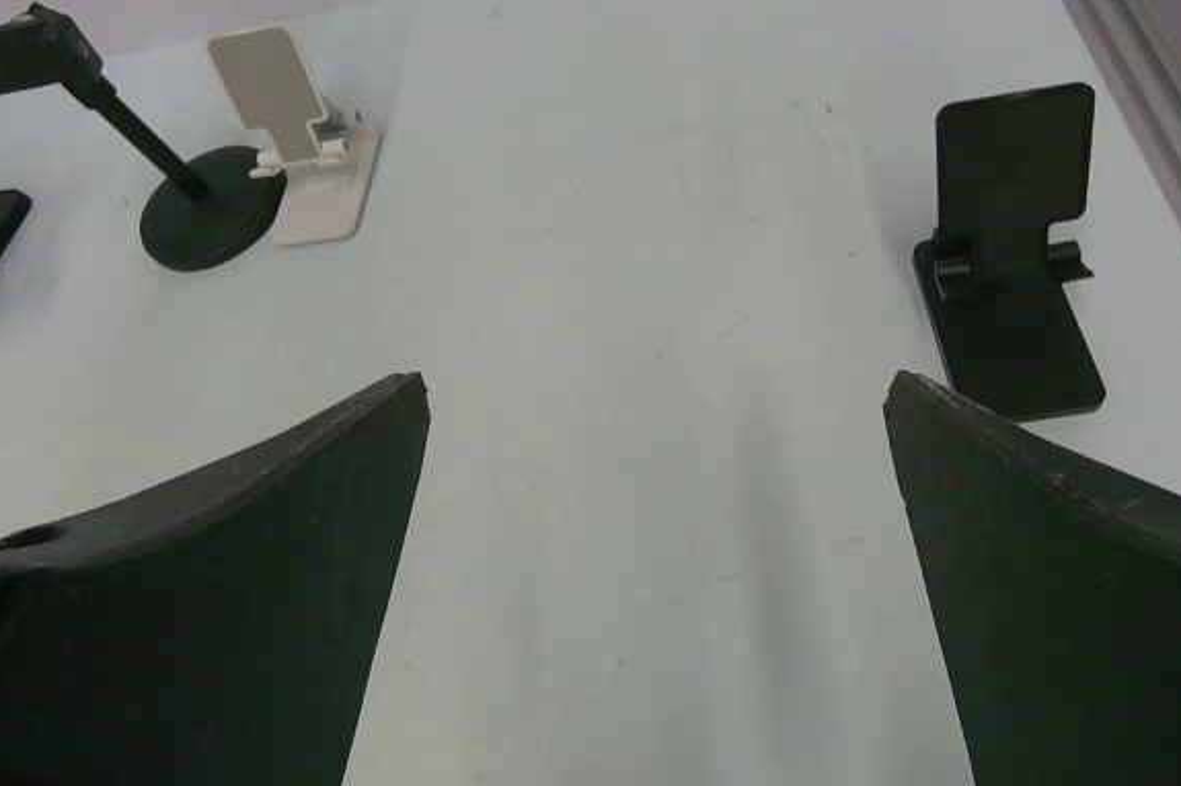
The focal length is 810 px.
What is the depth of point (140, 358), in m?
0.540
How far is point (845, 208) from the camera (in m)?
0.490
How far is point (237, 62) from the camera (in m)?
0.518
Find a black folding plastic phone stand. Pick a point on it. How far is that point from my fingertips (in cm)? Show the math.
Where the fingertips would meet: pixel (653, 390), depth ≈ 14.9 cm
Black folding plastic phone stand: pixel (1013, 150), depth ≈ 35.7 cm
Ahead = object depth - fingertip depth = 35.7 - 14.9 = 20.8 cm
Right of the fingertips ≈ 15.9 cm
Down from the fingertips ≈ -8.3 cm
Total distance = √(ahead² + right² + down²) = √(20.8² + 15.9² + (-8.3)²) = 27.5 cm
